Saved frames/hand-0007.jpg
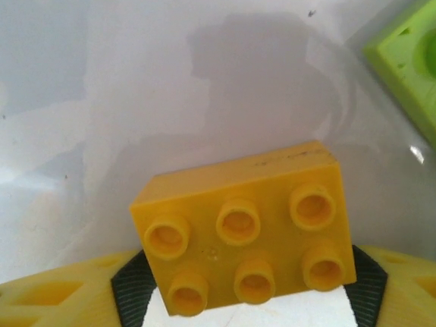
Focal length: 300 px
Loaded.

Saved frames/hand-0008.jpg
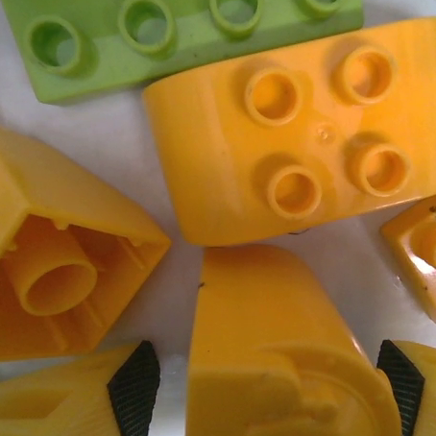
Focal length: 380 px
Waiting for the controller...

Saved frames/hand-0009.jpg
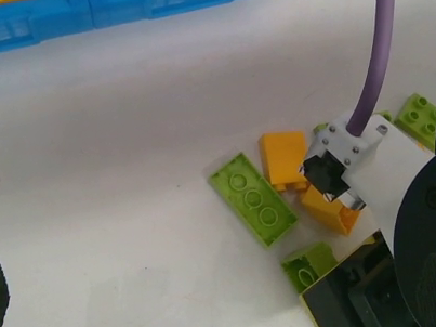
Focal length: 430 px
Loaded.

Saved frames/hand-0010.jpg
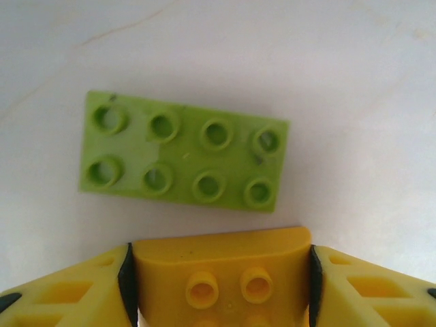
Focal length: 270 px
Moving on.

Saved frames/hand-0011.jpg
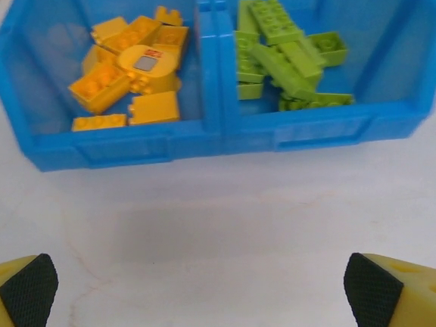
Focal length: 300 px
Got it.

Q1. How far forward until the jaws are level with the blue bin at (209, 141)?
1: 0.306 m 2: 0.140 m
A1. 2: 0.140 m

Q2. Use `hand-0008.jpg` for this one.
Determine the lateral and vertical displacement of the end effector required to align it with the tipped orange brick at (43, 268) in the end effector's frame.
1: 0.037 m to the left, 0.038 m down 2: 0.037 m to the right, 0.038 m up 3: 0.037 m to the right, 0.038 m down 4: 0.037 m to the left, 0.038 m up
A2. 4: 0.037 m to the left, 0.038 m up

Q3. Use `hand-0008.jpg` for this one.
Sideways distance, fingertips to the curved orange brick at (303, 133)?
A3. 0.006 m to the right

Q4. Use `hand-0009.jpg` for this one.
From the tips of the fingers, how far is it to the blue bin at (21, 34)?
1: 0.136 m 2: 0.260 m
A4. 2: 0.260 m

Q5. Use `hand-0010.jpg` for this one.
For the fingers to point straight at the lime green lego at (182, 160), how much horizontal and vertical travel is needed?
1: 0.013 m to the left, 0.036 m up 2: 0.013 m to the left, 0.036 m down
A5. 1: 0.013 m to the left, 0.036 m up

